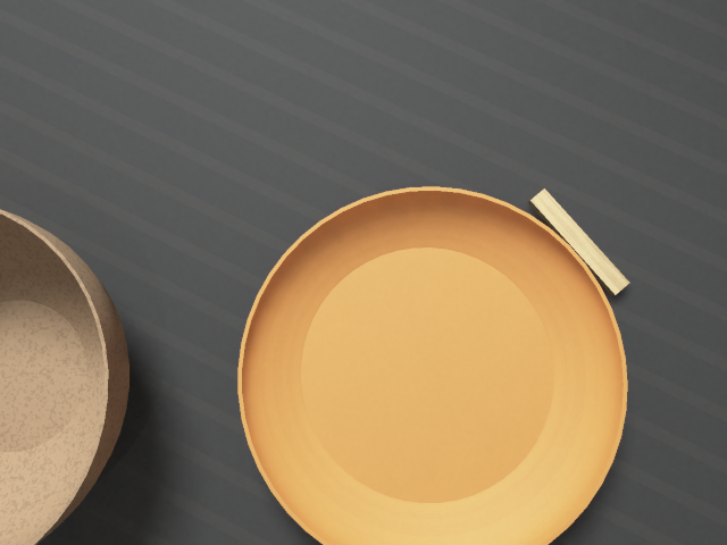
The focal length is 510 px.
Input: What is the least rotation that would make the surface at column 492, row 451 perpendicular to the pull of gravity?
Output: ~0°
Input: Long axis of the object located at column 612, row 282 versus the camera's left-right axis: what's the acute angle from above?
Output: ~50°
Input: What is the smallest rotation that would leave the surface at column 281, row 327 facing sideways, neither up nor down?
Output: ~59°
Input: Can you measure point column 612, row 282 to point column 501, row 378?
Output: ~7.7 cm
